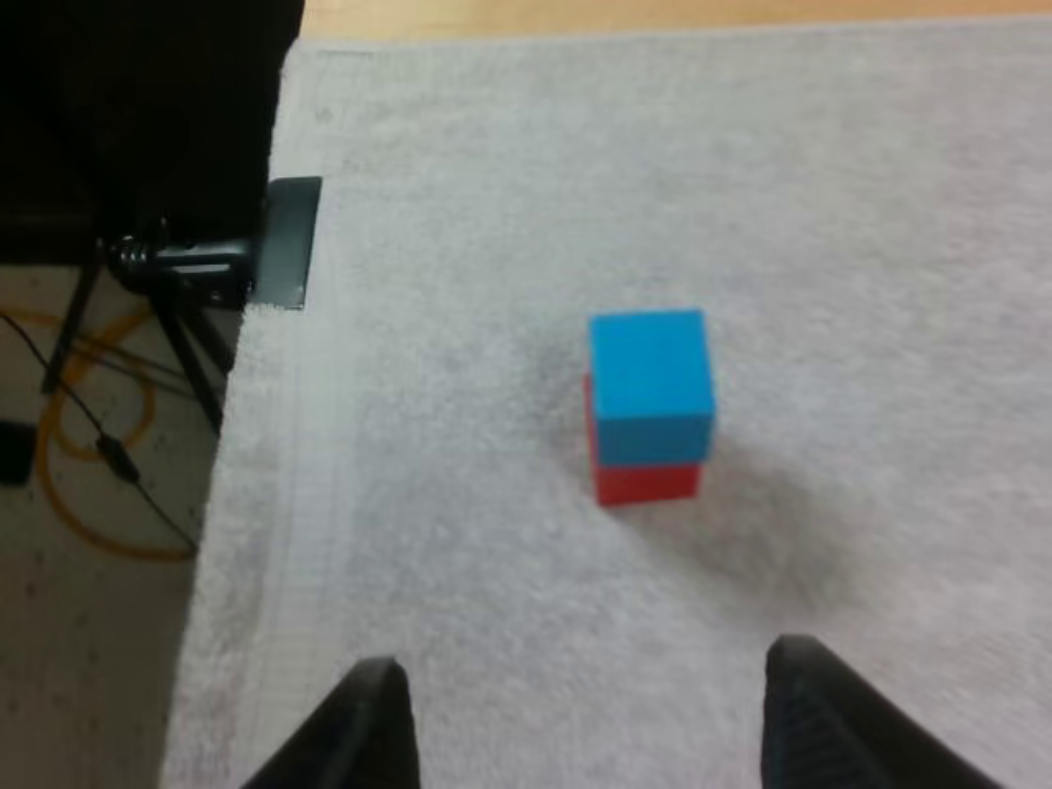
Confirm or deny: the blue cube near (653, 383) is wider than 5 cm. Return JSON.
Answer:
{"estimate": false}
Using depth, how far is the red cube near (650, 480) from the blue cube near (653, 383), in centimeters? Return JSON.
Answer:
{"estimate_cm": 5.5}
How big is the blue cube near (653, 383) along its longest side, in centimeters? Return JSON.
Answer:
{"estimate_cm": 5.2}
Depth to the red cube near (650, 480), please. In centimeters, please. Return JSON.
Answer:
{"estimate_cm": 36.1}
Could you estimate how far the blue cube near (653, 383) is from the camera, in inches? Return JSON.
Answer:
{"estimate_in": 12.5}
